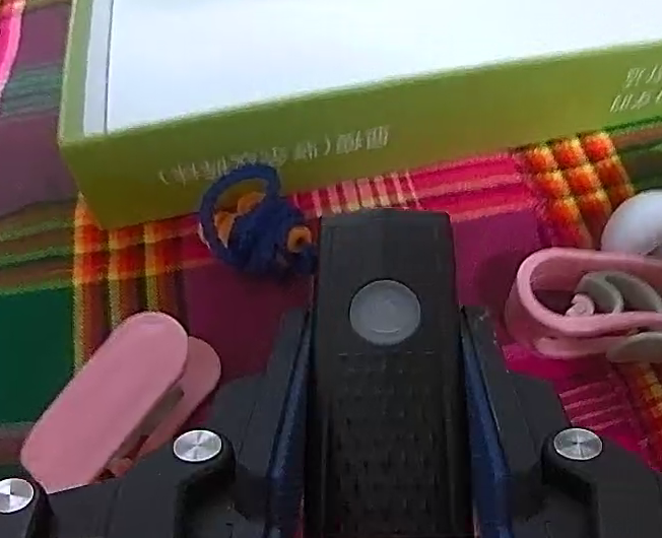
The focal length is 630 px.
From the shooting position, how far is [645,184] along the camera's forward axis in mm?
165

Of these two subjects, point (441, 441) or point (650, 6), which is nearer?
point (441, 441)

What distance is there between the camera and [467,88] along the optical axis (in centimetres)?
14.8

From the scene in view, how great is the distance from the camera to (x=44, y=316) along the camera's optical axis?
15.1 cm

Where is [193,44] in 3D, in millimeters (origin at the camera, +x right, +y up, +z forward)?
(-48, 75, 201)

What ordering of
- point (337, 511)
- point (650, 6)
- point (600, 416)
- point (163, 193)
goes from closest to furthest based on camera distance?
point (337, 511)
point (600, 416)
point (163, 193)
point (650, 6)

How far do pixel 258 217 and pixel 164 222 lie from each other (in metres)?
0.036

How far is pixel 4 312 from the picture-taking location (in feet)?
0.497

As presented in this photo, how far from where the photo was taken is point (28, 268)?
0.519 ft

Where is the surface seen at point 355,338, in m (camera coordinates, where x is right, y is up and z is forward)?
(0.004, -0.012, 0.109)

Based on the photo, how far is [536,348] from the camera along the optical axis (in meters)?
0.139

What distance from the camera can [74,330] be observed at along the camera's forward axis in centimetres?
14.9

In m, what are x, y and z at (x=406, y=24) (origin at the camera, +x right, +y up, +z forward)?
(0.026, 0.084, 0.204)

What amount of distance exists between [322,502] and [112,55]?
168mm

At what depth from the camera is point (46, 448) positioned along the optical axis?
0.372 feet

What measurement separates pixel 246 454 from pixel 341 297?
0.127ft

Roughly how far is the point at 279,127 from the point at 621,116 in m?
0.105

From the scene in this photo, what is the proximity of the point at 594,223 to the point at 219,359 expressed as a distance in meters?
0.104

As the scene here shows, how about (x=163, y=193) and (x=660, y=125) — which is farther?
(x=660, y=125)

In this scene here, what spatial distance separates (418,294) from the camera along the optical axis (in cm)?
11.2

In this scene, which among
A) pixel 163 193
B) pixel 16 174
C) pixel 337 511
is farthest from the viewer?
pixel 16 174

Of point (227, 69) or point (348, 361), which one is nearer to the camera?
point (348, 361)

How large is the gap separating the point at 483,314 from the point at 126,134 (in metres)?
0.087
